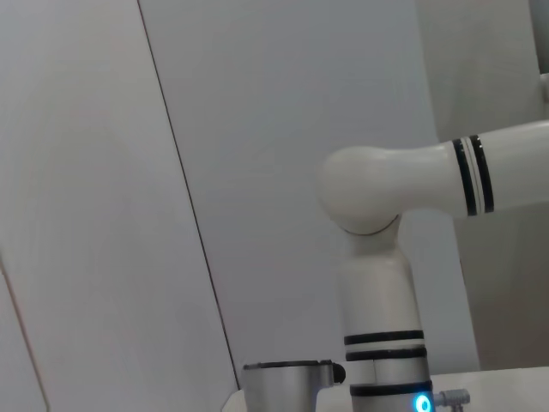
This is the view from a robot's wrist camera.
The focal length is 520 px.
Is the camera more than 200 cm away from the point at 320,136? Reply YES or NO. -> NO
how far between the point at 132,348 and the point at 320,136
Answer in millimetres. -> 397 mm
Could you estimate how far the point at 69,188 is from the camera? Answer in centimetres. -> 58.2 cm
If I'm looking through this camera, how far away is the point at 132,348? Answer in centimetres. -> 63.9 cm
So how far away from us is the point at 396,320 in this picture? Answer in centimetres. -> 50.7 cm
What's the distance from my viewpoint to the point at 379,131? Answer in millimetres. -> 765 mm
